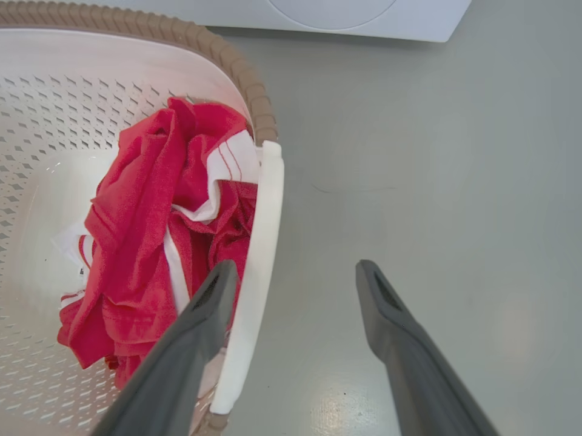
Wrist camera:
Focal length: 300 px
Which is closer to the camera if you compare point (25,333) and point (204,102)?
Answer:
point (204,102)
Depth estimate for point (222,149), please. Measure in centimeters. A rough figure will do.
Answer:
15cm
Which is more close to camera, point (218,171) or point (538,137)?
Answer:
point (218,171)
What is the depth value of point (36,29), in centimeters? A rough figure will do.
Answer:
16cm
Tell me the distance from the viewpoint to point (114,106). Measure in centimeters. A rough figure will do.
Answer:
22cm
